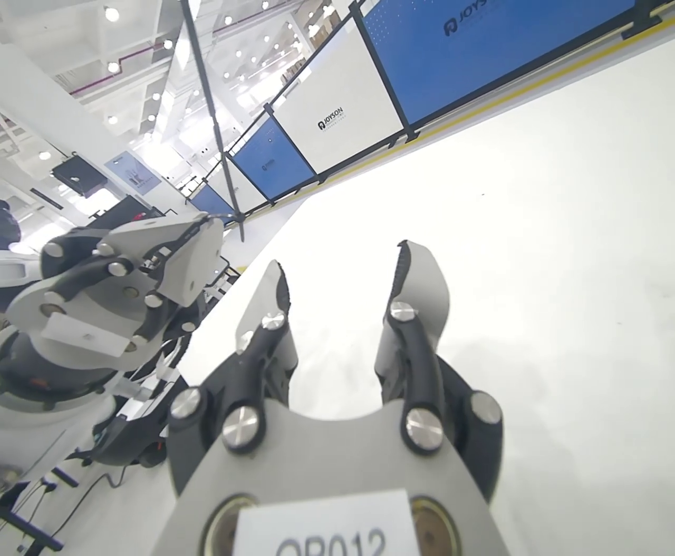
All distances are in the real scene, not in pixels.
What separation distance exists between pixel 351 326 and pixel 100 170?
12.995 feet

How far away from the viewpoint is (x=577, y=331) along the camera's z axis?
151mm

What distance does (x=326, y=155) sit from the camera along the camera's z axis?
8.665 ft

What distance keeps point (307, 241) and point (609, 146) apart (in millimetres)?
446

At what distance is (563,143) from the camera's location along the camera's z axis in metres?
0.270

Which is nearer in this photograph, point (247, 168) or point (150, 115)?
point (247, 168)

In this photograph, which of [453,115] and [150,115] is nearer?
[453,115]

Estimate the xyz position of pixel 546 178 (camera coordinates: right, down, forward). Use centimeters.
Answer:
(20.6, -8.8, 25.0)

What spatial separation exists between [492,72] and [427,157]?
1.836 m

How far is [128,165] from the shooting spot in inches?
113.91

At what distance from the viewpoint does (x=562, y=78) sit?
4.673 ft

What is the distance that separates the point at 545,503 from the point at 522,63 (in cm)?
228.6

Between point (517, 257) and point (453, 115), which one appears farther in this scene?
point (453, 115)

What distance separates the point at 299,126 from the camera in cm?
248.4

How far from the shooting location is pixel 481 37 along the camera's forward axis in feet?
5.020

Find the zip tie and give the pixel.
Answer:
(212, 106)

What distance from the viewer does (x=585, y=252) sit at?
18.0 centimetres

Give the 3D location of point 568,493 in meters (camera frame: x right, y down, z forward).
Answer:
(0.102, 0.111, 0.111)
